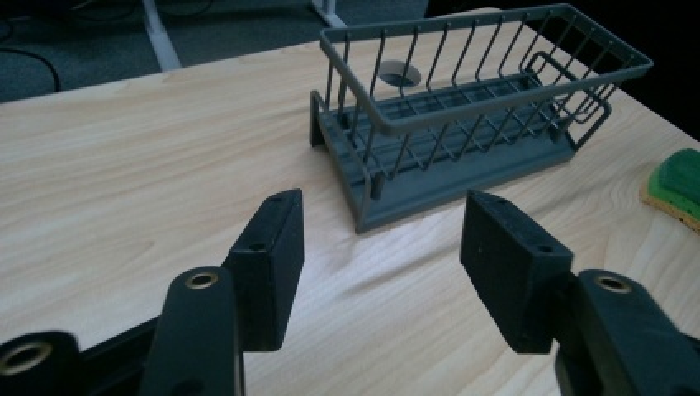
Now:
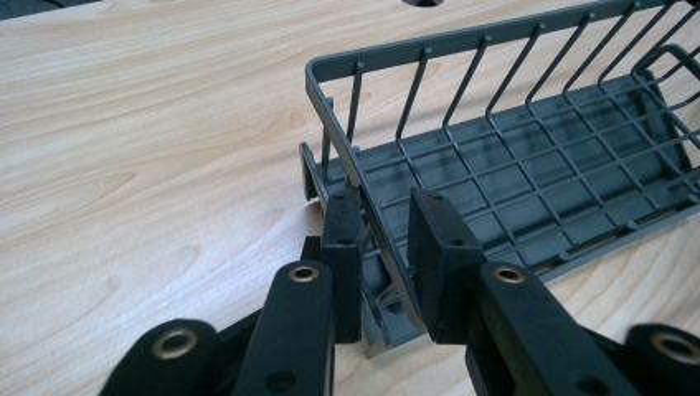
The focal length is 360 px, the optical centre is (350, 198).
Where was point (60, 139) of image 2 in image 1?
[81, 211]
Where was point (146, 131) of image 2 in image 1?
[162, 202]
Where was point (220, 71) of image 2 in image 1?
[227, 146]
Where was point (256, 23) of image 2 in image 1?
[258, 102]
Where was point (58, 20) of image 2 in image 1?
[78, 99]
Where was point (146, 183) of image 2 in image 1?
[164, 251]
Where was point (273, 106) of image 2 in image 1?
[276, 177]
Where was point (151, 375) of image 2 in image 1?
on the gripper
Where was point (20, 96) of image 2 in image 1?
[43, 171]
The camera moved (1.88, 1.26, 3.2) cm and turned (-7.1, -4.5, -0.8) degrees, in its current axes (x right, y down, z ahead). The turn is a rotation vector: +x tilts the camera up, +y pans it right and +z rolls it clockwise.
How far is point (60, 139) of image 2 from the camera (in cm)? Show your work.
Same point in image 1: (81, 211)
Lens distortion: small
With the camera's turn undone = (81, 211) rotated by (7.1, 4.5, 0.8) degrees = (122, 163)
Shift in x = 122 − 60 = 62 px
Pixels from centre = 122 − 350 = -228 px
Depth = (focal length × move right − pixels from centre × move ahead) ÷ shift = (360 × 1.88 − (-228) × 3.2) ÷ 62 = (676.8 − (-729.6)) ÷ 62 = 1406.4 ÷ 62 = 22.7 cm
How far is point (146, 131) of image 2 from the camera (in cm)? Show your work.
Same point in image 1: (162, 202)
Lens distortion: small
With the camera's turn undone = (162, 202) rotated by (7.1, 4.5, 0.8) degrees = (196, 156)
Shift in x = 196 − 146 = 50 px
Pixels from centre = 196 − 350 = -154 px
Depth = (focal length × move right − pixels from centre × move ahead) ÷ shift = (360 × 1.88 − (-154) × 3.2) ÷ 50 = (676.8 − (-492.8)) ÷ 50 = 1169.6 ÷ 50 = 23.4 cm
